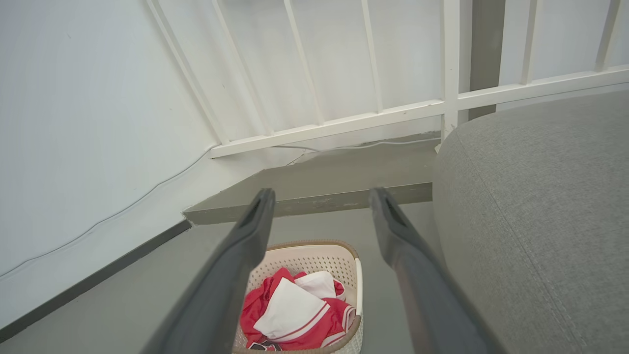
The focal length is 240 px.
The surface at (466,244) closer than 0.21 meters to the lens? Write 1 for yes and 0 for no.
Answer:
0
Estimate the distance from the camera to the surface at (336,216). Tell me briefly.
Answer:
0.790 meters.
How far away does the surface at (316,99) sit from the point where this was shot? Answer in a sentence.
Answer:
The camera is 0.770 meters from the surface at (316,99).
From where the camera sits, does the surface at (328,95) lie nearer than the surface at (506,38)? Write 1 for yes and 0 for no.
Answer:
0
